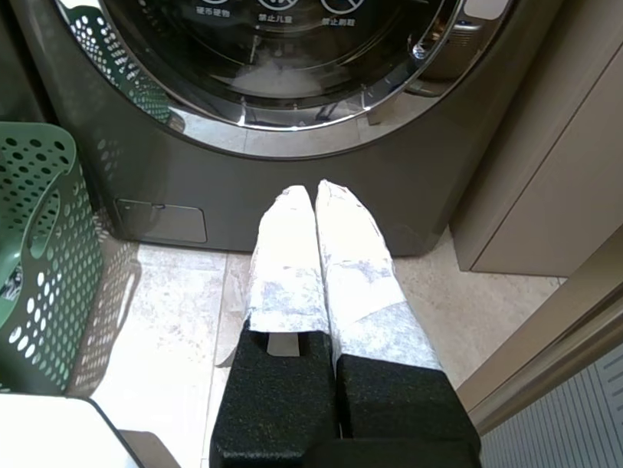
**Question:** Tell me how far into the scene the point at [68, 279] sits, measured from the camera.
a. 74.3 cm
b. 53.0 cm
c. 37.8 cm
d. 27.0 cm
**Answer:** a.

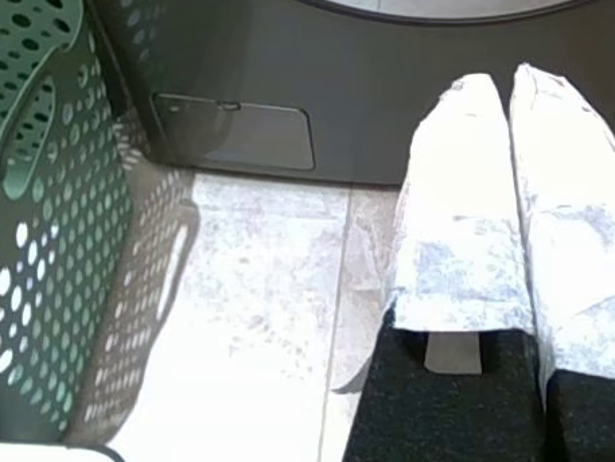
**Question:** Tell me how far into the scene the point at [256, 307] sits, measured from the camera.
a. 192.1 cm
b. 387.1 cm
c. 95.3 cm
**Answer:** c.

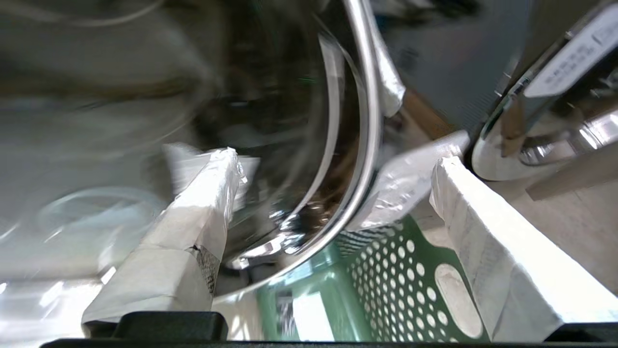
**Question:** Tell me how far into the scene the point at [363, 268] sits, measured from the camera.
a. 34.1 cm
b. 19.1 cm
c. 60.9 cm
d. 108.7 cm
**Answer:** c.

